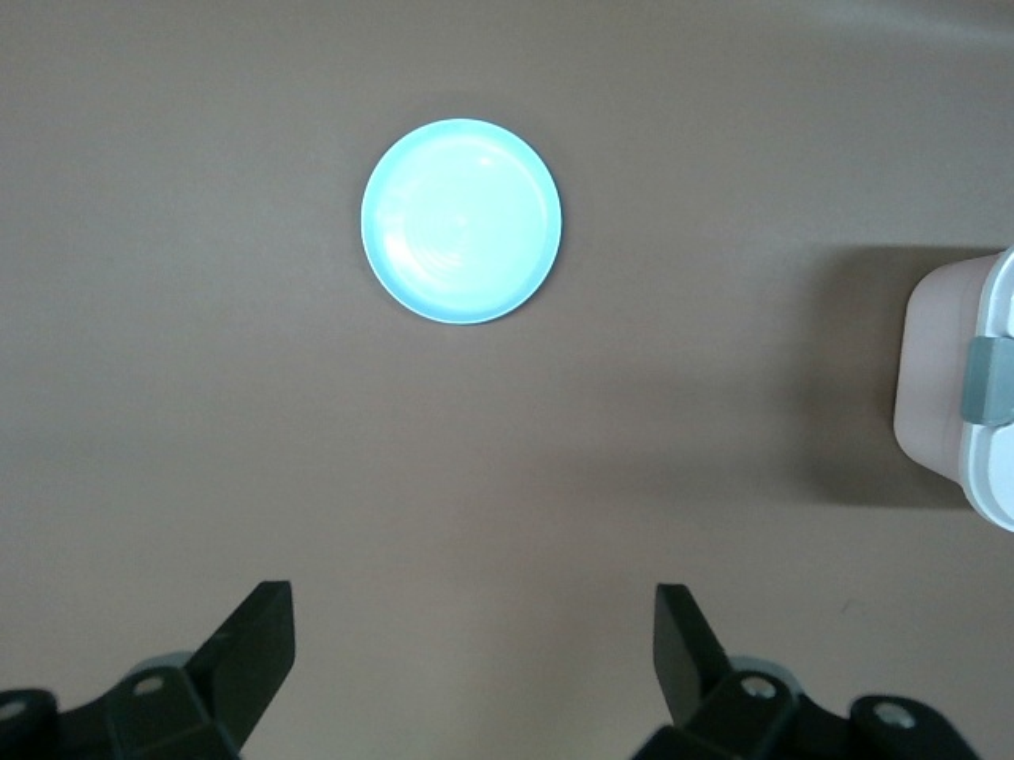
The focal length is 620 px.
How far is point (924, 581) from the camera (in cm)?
62.7
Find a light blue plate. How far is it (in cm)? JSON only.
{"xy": [463, 220], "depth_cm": 57.4}
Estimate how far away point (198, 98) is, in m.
0.568
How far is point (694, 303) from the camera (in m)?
0.591
